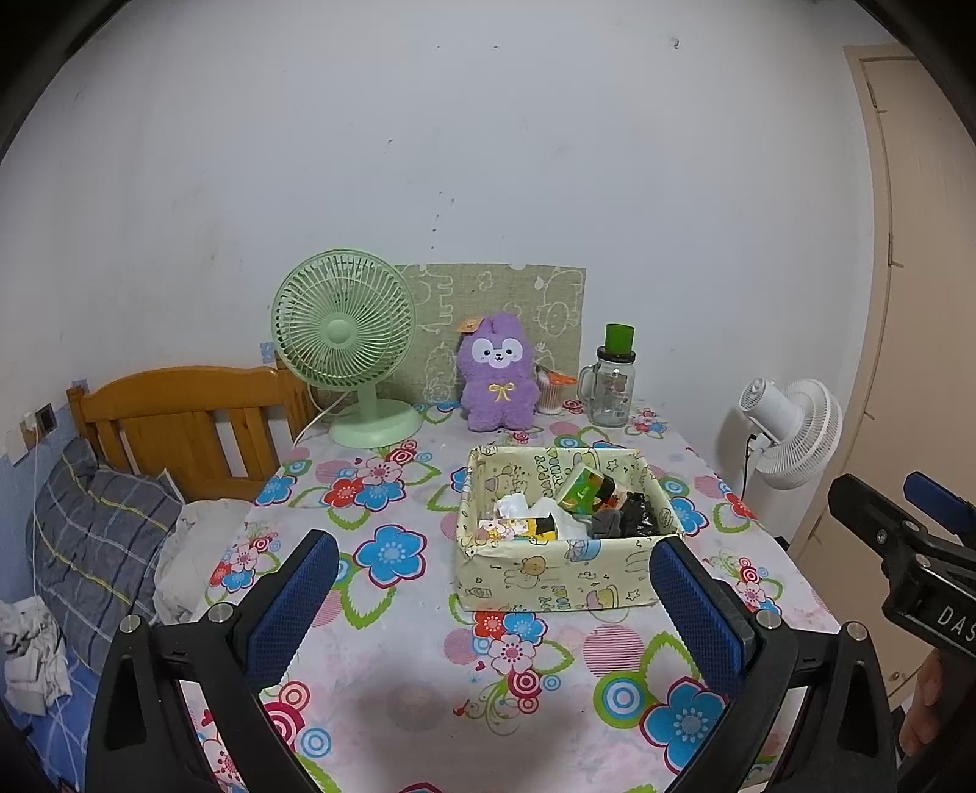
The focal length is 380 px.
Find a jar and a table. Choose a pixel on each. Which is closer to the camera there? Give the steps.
Jar: at (612, 390), depth ≈ 64.3 cm
Table: at (390, 659), depth ≈ 26.9 cm
Depths: 26.9 < 64.3
Closer to the camera: table
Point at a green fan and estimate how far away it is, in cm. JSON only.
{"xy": [345, 329], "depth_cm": 46.2}
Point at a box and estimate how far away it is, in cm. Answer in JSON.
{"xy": [549, 586], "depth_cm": 29.2}
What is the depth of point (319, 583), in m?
0.092
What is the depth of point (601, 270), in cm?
67.9
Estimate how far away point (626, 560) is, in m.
0.280
